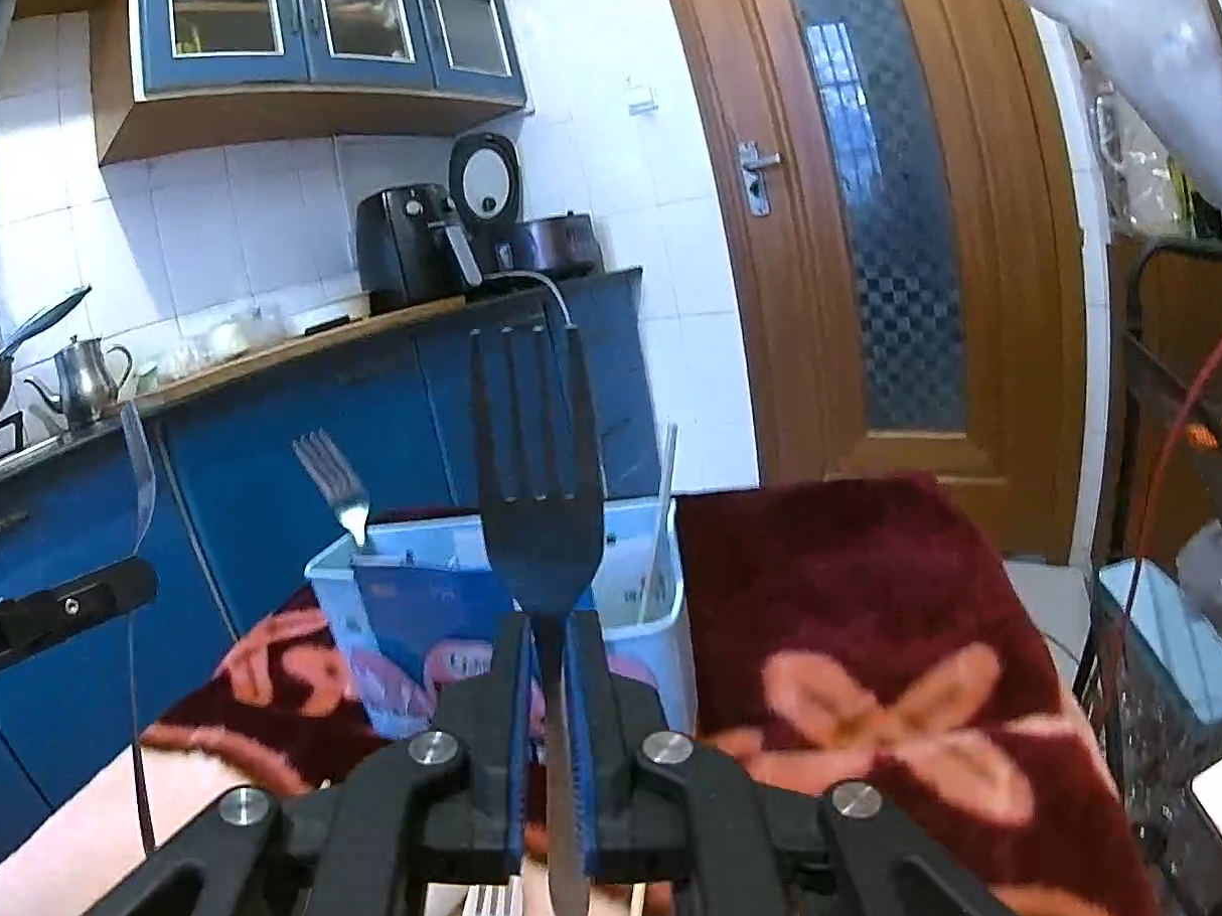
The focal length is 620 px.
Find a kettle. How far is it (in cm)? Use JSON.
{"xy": [90, 389], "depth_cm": 89.8}
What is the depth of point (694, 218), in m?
1.417
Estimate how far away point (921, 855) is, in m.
0.054
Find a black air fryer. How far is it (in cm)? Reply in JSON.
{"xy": [415, 257], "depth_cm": 123.6}
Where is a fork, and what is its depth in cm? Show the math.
Pixel: (319, 457)
Edges: (306, 435), (366, 526)
Apparent size = √((366 − 306)² + (526 − 435)²) = 109 px
Physical size ≈ 6.4 cm
Distance = focal length × physical size / apparent size = 620 × 6.4 / 109 = 36.4 cm
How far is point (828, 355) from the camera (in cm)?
132.7
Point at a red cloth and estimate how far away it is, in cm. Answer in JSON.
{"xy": [862, 634], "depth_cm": 31.7}
